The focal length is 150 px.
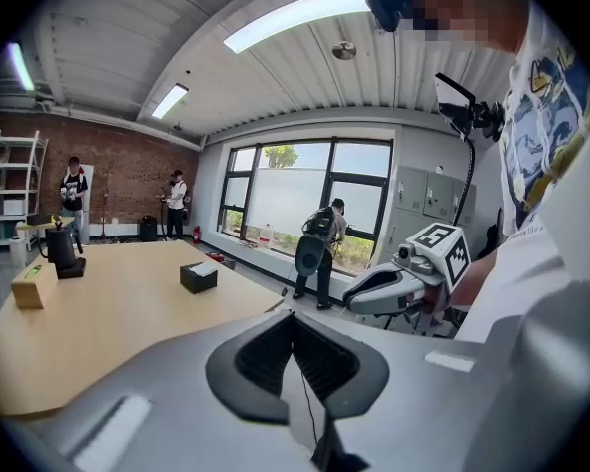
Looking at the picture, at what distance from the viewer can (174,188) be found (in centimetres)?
269.4

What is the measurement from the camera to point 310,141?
95.71 inches

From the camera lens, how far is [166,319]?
31.2 cm

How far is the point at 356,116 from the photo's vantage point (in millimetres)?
1721

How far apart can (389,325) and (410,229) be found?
0.989 metres

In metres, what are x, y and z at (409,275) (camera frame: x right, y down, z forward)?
(0.163, 0.056, 0.180)

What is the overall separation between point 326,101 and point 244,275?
302.3 cm

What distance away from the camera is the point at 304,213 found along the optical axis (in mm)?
2521

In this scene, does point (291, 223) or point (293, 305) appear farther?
point (291, 223)

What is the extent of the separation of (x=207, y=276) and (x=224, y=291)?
92 mm

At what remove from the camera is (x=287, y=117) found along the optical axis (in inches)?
86.49

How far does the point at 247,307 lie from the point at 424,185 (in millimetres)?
1757

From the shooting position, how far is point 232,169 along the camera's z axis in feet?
11.185

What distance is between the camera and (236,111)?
2.224 m

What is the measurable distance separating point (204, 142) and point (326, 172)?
3395 mm

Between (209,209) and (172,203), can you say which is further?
(209,209)

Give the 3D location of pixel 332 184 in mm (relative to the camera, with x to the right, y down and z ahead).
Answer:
(604, -828, 2297)

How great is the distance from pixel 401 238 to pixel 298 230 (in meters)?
1.619

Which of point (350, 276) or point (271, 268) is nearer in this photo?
point (350, 276)

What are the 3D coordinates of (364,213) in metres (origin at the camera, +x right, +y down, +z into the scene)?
(1.025, -0.340, 2.094)

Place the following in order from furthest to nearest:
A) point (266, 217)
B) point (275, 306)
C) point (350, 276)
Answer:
1. point (266, 217)
2. point (350, 276)
3. point (275, 306)

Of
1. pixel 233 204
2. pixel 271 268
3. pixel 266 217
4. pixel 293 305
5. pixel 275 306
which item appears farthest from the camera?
pixel 233 204

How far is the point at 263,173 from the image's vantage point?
2942 mm
